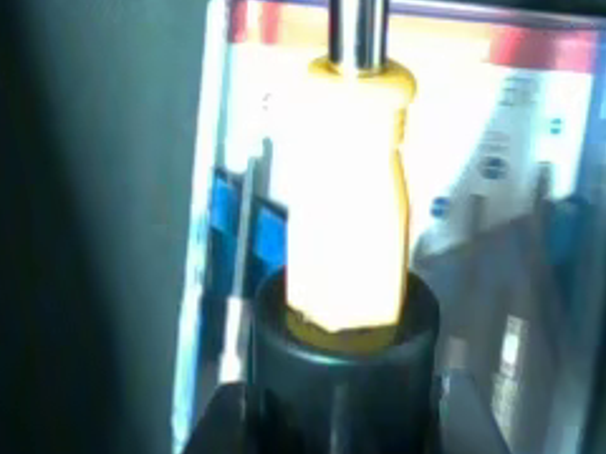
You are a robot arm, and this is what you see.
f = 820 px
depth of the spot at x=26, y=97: 5 in
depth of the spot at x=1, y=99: 5 in
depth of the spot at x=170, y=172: 6 in
